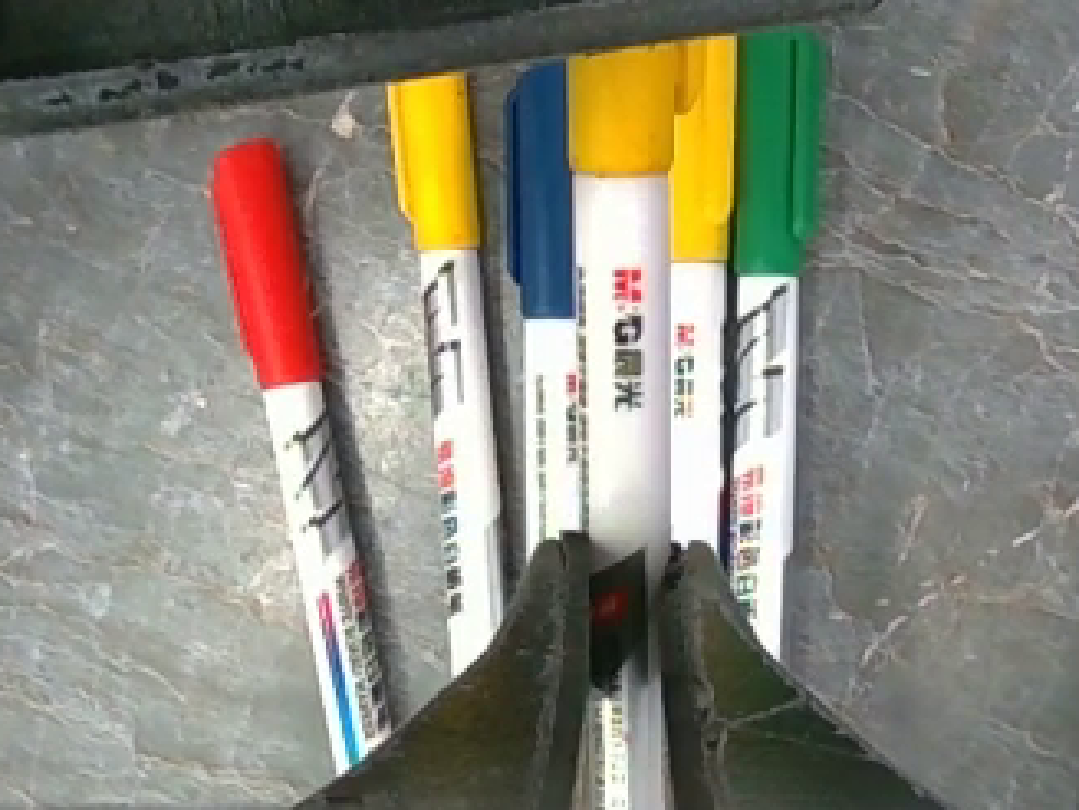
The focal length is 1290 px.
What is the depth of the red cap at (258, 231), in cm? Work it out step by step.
Real span ≈ 4.1 cm
Opposite edges: (240, 146), (291, 384)
Span in the image = √((291 − 240)² + (384 − 146)²) = 243 px
Distance = focal length × real span ÷ span in the image = 1290 × 4.1 ÷ 243 = 21.8 cm
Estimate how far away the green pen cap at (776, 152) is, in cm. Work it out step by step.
Real span ≈ 1.3 cm
Opposite edges: (739, 152), (821, 153)
Span in the image = √((821 − 739)² + (153 − 152)²) = 82 px
Distance = focal length × real span ÷ span in the image = 1290 × 1.3 ÷ 82 = 20.5 cm
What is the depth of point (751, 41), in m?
0.202
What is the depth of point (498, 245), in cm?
22.0
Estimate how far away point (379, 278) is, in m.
0.224
